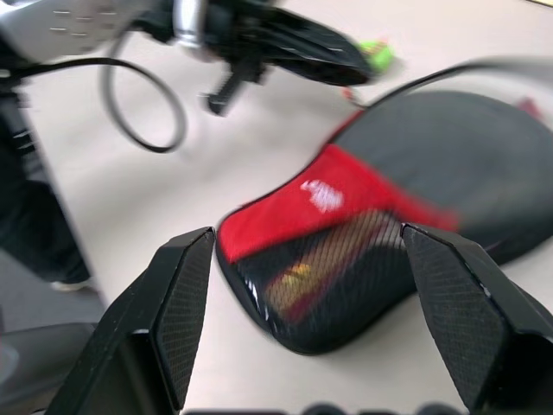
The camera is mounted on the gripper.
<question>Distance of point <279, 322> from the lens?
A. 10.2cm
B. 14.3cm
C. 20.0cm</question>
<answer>C</answer>
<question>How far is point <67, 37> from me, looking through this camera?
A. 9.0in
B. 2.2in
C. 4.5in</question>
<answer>A</answer>
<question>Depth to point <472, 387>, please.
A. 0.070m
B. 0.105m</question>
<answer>A</answer>
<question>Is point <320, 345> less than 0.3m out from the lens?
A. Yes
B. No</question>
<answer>A</answer>
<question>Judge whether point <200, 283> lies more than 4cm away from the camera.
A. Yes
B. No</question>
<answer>A</answer>
